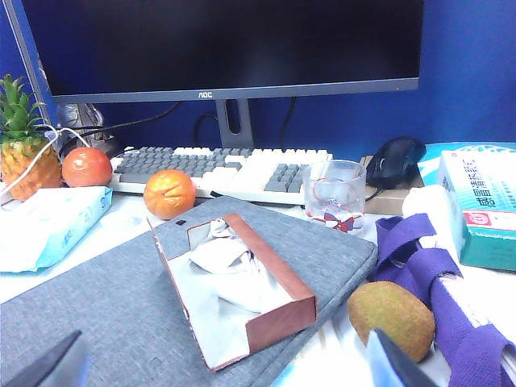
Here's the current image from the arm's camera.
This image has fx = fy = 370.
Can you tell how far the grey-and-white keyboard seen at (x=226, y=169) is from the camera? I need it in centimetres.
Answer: 62.9
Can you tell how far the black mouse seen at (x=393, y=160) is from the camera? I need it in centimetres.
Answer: 51.6
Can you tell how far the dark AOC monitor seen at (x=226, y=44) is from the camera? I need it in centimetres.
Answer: 52.9
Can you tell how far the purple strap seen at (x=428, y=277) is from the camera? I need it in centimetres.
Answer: 30.6
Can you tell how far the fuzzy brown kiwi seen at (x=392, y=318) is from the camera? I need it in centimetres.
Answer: 28.2
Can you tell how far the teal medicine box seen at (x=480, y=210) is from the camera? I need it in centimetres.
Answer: 31.7
